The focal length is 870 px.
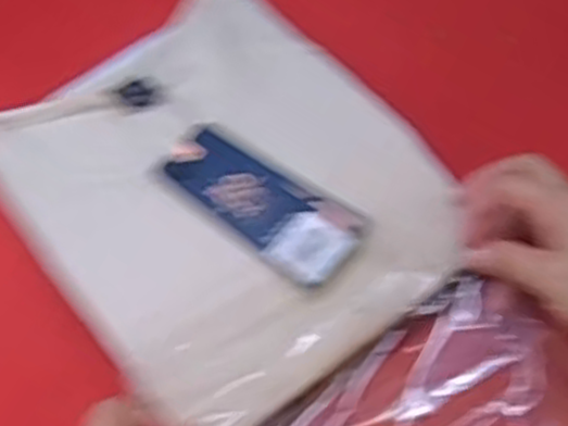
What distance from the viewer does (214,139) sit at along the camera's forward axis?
51.5cm

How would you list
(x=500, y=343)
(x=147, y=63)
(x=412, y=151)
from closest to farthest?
(x=500, y=343), (x=412, y=151), (x=147, y=63)

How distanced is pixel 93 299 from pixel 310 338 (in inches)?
4.62

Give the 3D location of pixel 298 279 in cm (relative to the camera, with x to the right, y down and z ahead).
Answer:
(0.8, 3.6, 47.2)

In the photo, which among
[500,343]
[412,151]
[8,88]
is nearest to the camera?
[500,343]

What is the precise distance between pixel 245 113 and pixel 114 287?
12.9cm

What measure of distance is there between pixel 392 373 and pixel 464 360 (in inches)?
1.57

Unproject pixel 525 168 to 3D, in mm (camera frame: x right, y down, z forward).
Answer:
(130, -24, 457)

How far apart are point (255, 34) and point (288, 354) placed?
21.6 centimetres

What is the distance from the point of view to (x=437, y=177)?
50.1 centimetres

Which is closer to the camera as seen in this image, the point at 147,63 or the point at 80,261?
the point at 80,261

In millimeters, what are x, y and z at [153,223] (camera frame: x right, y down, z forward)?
(-72, 6, 487)

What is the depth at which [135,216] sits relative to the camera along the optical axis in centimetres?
49.1

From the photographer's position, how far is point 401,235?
48.9 cm

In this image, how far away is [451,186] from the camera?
1.640ft

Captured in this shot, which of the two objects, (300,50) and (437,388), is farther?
(300,50)

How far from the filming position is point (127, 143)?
0.518 m

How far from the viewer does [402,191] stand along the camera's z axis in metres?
0.495

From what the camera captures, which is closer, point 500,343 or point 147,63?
point 500,343

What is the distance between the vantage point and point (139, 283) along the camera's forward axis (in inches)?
18.55

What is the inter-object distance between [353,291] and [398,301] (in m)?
0.025

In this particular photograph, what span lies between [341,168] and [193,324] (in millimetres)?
122

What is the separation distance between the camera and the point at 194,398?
17.45 inches
